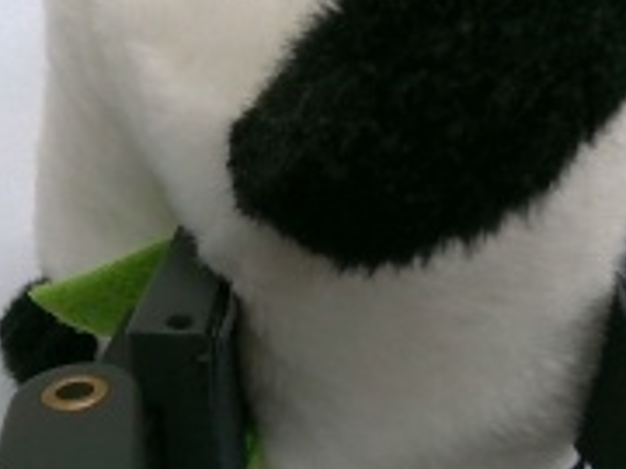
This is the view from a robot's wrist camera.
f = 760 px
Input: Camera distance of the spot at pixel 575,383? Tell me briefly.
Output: Approximately 3.3 in.
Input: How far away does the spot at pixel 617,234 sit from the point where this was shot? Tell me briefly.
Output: Somewhere near 3.2 in.
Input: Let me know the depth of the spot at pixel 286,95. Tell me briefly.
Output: Roughly 3.0 in from the viewpoint.
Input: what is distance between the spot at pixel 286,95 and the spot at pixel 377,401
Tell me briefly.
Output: Close to 1.4 in.
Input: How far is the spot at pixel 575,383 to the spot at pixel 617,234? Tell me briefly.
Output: Roughly 0.7 in.
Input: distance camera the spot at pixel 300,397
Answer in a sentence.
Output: The camera is 3.4 in from the spot at pixel 300,397.
